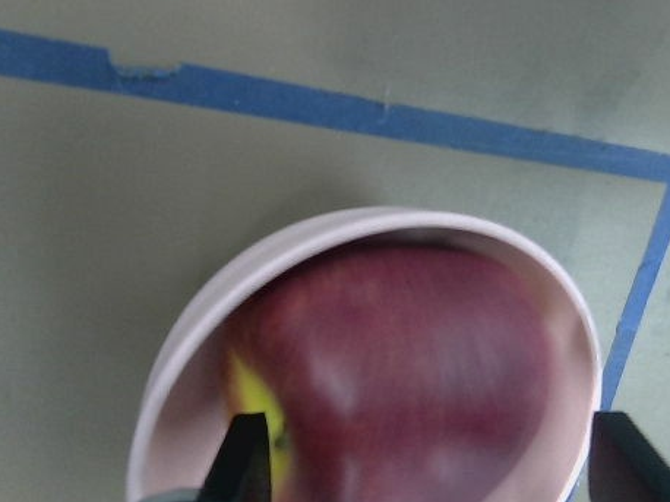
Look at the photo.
> lateral offset of the apple from the gripper fingers?
left by 0.9 centimetres
